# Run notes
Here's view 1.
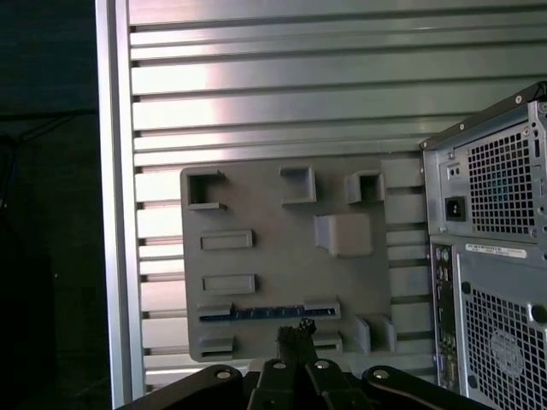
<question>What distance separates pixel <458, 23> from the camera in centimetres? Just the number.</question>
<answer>38</answer>
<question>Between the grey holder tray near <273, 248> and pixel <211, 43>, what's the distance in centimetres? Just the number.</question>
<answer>24</answer>
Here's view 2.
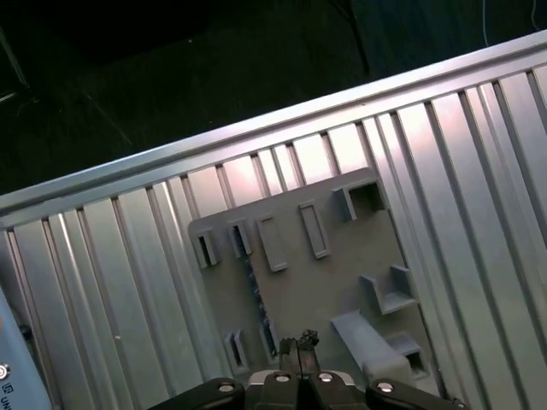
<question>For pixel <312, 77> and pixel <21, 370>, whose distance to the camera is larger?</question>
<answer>pixel <312, 77></answer>
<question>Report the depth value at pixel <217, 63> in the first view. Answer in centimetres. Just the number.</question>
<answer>37</answer>
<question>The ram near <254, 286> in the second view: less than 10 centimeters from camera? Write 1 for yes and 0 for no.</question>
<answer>0</answer>
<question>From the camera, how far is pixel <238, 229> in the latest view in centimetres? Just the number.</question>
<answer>34</answer>
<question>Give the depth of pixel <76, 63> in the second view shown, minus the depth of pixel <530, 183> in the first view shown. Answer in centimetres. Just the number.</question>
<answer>93</answer>
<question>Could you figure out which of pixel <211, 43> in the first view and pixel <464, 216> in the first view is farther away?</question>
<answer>pixel <211, 43> in the first view</answer>
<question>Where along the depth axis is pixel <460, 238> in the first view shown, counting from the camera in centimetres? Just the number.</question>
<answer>31</answer>
